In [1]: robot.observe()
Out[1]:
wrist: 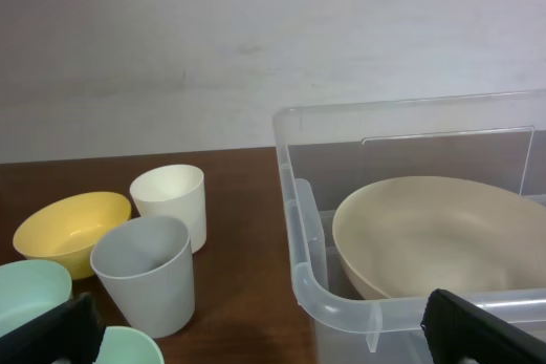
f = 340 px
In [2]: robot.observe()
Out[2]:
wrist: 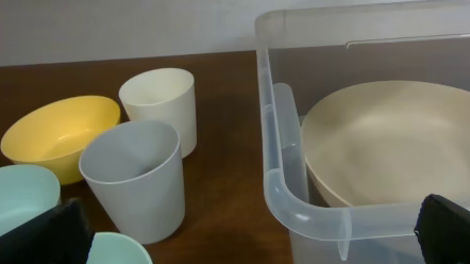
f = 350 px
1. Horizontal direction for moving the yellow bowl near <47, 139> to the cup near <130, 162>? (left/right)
Right
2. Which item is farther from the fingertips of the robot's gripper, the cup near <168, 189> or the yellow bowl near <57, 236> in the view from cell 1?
The yellow bowl
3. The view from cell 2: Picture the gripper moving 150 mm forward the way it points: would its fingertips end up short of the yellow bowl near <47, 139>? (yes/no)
Yes
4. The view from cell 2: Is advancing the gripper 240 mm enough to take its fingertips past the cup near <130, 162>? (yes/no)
Yes
